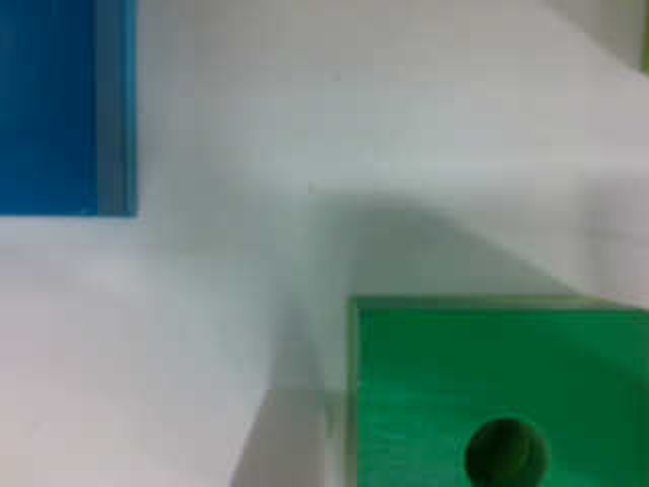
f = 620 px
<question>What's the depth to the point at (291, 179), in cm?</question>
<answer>15.2 centimetres</answer>
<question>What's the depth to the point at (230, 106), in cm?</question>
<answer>15.0 centimetres</answer>
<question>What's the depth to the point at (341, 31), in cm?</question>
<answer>15.1 centimetres</answer>
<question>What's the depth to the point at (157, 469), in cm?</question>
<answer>15.3 centimetres</answer>
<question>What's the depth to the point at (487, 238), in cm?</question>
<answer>15.4 centimetres</answer>
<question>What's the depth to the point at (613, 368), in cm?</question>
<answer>12.4 centimetres</answer>
